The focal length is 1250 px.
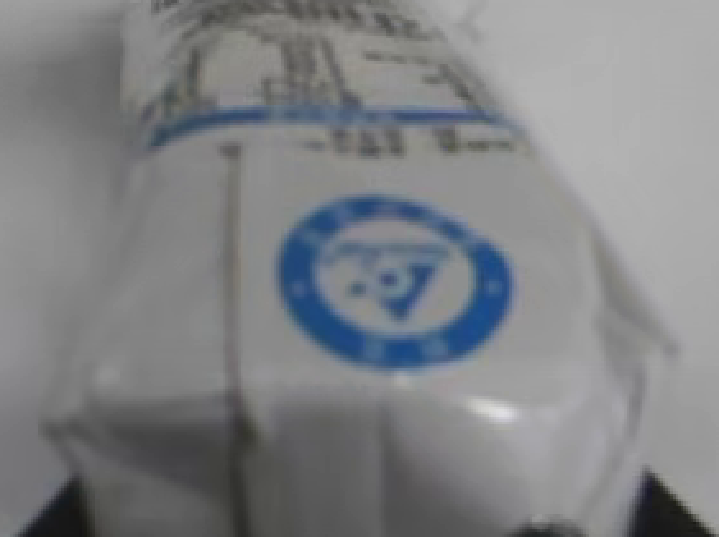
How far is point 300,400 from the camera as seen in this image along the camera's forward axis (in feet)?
0.235

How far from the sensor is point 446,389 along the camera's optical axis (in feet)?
0.236

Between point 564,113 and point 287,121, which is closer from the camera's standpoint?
point 287,121

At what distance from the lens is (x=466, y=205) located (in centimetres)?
8.5

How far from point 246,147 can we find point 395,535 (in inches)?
1.31

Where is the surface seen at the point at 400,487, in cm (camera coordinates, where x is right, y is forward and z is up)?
(0.2, 7.3, -1.3)

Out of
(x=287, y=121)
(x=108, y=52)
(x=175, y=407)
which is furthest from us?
(x=108, y=52)

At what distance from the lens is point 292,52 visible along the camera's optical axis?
113 millimetres

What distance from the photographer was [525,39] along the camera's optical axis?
209 mm

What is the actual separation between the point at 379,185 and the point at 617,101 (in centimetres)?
13.6

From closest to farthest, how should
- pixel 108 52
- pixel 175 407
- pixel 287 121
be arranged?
pixel 175 407, pixel 287 121, pixel 108 52

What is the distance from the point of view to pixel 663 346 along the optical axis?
0.741ft

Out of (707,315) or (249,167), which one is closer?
(249,167)

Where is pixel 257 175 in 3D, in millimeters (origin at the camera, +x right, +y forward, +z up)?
(-7, 90, 7)

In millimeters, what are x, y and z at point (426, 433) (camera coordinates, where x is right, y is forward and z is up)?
(4, 72, -9)

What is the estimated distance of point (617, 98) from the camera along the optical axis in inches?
8.41

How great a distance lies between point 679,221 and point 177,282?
0.157 meters

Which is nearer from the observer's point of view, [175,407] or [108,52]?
[175,407]

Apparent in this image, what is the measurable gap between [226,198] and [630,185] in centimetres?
14.3

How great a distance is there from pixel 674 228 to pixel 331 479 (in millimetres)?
161

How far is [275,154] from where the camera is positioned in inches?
3.63

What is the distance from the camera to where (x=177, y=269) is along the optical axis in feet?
0.268
